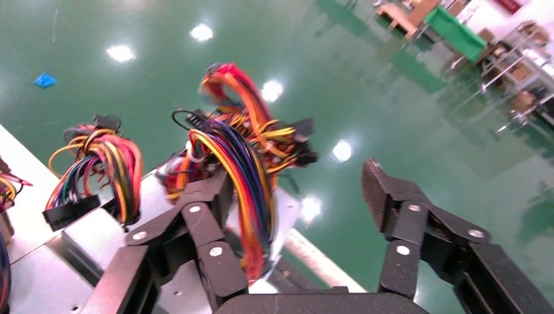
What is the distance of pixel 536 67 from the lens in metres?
3.976

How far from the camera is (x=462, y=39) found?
391.1 centimetres

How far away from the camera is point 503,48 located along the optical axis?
4.385 meters

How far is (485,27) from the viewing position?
450.4 centimetres
